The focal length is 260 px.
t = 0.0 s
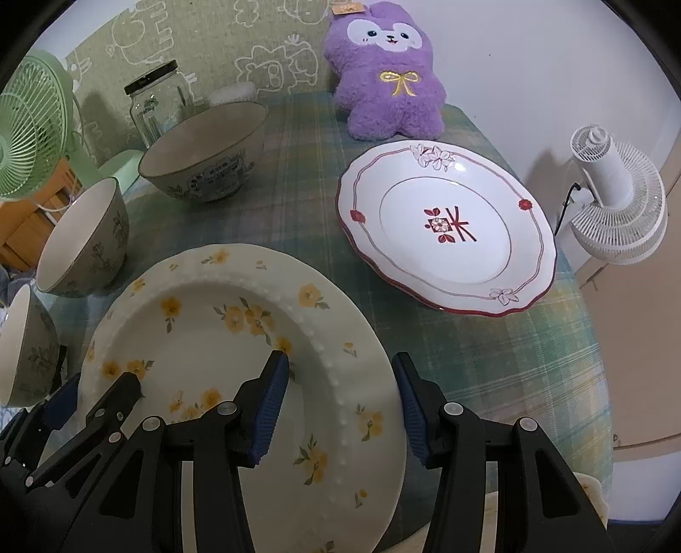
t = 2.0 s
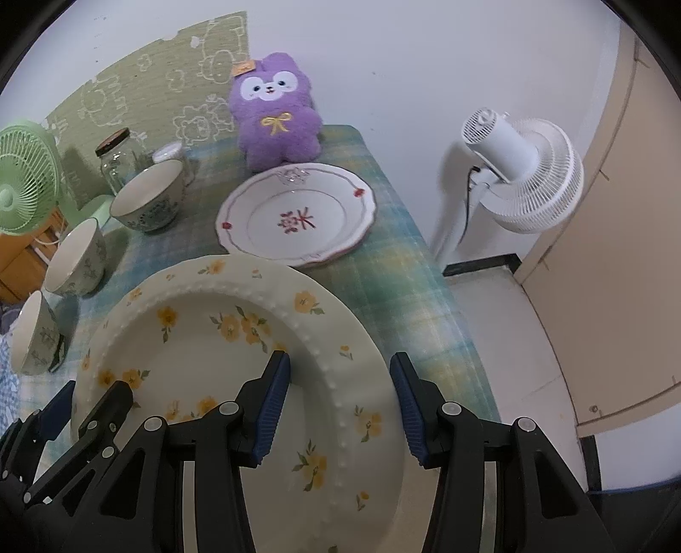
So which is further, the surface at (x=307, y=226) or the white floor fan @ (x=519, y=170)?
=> The white floor fan @ (x=519, y=170)
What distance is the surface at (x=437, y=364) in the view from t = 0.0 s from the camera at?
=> 14.7 cm
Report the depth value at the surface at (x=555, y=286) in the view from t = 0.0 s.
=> 16.7 cm
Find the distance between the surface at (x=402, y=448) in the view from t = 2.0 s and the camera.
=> 8.3 cm
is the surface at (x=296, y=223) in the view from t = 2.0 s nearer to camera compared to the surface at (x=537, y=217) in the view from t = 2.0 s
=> Yes
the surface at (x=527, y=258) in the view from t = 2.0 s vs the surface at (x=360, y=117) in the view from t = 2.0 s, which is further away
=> The surface at (x=527, y=258) in the view from t = 2.0 s
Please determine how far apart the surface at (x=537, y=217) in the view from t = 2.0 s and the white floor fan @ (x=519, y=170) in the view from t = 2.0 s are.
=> 10.0 cm
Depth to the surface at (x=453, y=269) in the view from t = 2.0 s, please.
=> 106.2 cm
